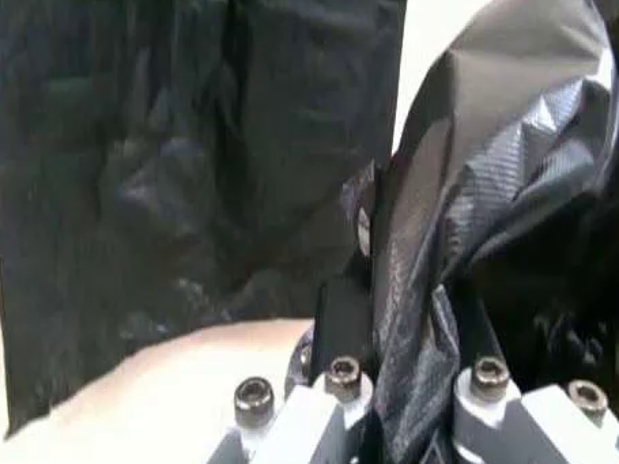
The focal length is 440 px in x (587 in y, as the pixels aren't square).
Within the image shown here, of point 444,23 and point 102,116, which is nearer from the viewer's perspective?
point 102,116

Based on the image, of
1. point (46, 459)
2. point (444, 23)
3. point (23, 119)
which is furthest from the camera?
point (444, 23)

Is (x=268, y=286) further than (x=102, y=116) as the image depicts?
Yes

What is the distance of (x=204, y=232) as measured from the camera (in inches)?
14.43

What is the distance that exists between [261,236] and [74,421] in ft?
0.62

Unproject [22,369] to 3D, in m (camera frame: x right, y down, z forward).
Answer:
(-0.199, 0.072, 0.320)

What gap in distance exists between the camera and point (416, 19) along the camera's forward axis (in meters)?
0.46

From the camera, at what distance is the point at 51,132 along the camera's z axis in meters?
0.28

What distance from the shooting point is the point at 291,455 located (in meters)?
0.07

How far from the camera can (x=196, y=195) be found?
35.9 centimetres

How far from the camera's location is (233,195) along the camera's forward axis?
369mm

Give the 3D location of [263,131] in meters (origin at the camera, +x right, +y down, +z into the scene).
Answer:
(-0.036, -0.060, 0.363)

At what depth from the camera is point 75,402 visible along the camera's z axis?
0.37 m

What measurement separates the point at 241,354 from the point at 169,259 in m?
0.11

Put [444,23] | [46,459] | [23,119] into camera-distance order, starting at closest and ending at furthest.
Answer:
1. [23,119]
2. [46,459]
3. [444,23]

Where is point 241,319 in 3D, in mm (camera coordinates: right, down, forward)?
(-60, 60, 403)

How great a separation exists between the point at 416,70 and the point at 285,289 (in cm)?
22.3

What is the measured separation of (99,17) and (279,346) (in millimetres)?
264

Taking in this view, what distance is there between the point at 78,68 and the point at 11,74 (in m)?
0.04

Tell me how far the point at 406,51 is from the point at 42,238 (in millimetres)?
346

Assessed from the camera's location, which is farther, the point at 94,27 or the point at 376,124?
the point at 376,124

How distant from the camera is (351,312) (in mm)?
110

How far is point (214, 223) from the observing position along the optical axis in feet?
1.21
